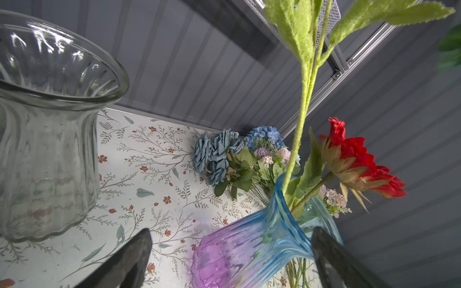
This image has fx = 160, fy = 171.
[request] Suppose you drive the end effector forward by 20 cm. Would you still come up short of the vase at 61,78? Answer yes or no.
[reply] no
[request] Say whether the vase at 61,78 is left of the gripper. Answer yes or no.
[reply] yes
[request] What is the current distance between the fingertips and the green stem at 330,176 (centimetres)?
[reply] roughly 13.3 cm
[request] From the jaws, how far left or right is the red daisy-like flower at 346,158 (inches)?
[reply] It's 4.3 in to the right.
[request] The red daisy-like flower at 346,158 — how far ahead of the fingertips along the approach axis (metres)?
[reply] 0.066 m ahead.
